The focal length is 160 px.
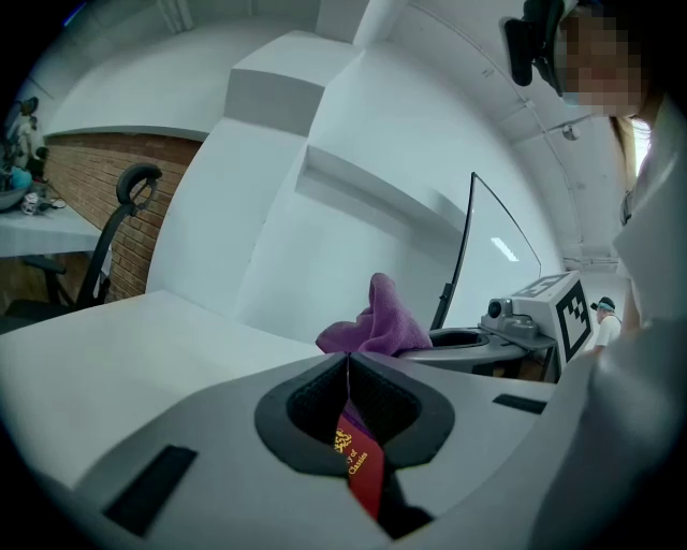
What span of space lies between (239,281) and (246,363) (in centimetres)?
26.8

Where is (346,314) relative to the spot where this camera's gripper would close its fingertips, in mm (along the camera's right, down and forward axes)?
(4, 147, 668)

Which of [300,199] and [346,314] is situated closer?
[300,199]

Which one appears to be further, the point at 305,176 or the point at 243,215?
the point at 305,176

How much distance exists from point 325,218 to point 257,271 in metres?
0.391

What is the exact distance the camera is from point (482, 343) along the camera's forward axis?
0.348ft

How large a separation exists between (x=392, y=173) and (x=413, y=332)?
2.372 ft

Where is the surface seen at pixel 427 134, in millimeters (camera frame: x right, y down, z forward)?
(468, -774, 678)

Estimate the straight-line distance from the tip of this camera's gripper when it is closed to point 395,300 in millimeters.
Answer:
56

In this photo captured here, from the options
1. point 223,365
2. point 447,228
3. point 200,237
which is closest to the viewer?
point 223,365

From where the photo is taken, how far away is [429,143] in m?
0.682

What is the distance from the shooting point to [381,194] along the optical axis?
0.737 metres

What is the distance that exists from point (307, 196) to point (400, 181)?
43.0 cm

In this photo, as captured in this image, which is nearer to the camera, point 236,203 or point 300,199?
point 236,203

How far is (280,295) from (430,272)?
829 millimetres

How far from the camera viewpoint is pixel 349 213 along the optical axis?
2.477ft

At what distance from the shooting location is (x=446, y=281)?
0.927 m

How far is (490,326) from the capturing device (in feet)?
0.432

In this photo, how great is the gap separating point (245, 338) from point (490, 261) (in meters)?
1.041

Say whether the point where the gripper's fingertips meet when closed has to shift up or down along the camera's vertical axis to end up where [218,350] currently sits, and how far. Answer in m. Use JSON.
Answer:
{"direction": "down", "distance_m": 0.135}

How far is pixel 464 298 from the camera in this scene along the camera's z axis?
0.574 m

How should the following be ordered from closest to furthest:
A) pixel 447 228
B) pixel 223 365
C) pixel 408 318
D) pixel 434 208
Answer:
pixel 408 318 < pixel 223 365 < pixel 434 208 < pixel 447 228

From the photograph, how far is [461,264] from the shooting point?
1.838ft

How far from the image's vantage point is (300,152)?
0.512 m

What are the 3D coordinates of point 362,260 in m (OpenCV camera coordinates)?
(0.090, -0.063, 0.784)

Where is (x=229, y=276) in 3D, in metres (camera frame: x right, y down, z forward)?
(-0.380, 0.011, 0.472)

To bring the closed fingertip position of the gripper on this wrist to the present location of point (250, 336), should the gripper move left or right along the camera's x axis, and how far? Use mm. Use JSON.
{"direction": "left", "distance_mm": 298}
